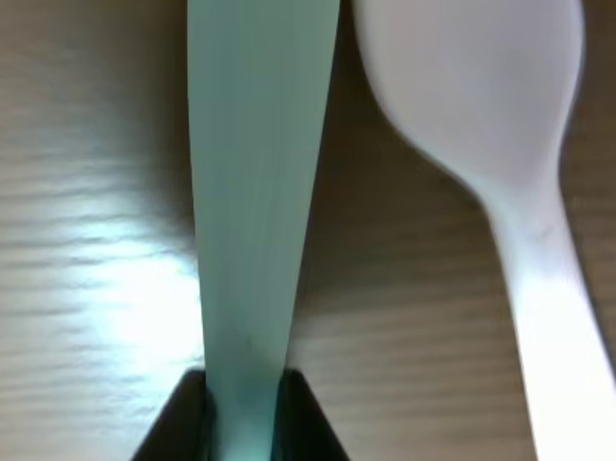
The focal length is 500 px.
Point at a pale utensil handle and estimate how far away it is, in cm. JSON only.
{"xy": [578, 418], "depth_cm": 12.1}
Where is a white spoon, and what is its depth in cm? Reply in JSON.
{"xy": [469, 22], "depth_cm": 8.2}
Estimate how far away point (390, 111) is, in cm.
9.2
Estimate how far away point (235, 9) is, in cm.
8.6
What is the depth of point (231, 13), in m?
0.086
